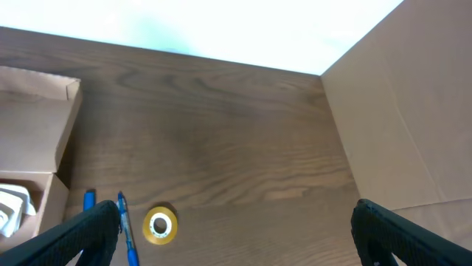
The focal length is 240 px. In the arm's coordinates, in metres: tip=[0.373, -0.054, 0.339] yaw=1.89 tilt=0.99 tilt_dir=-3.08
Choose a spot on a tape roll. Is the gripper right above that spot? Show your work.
Tape roll: at (158, 237)
Going straight down, the gripper lands at: (154, 254)
Gap right in the image: about 0.001 m
Gap up in the image: about 0.023 m
Image right, in the arm's axes = (cos(yaw), sin(yaw)) = (cos(1.89), sin(1.89)) = (-0.314, 0.949)
Image up, in the arm's axes = (-sin(yaw), cos(yaw)) = (-0.949, -0.314)
Move = gap right * image right + gap up * image up = 0.001 * (-0.314, 0.949) + 0.023 * (-0.949, -0.314) = (-0.022, -0.006) m
Target = tip + move = (0.373, -0.054) + (-0.022, -0.006) = (0.351, -0.060) m
Distance to move = sqrt((-0.022)^2 + (-0.006)^2) = 0.023 m
Lined up (within 0.02 m)? 0.023 >= 0.02, so no
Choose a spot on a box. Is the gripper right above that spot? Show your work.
Box: at (40, 95)
Going straight down, the gripper lands at: (154, 254)
Gap right in the image: about -0.203 m
Gap up in the image: about 0.199 m
Image right, in the arm's axes = (cos(yaw), sin(yaw)) = (cos(1.89), sin(1.89)) = (-0.314, 0.949)
Image up, in the arm's axes = (-sin(yaw), cos(yaw)) = (-0.949, -0.314)
Move = gap right * image right + gap up * image up = -0.203 * (-0.314, 0.949) + 0.199 * (-0.949, -0.314) = (-0.125, -0.255) m
Target = tip + move = (0.373, -0.054) + (-0.125, -0.255) = (0.248, -0.309) m
Distance to move = sqrt((-0.125)^2 + (-0.255)^2) = 0.284 m
Lined up (within 0.02 m)? 0.284 >= 0.02, so no
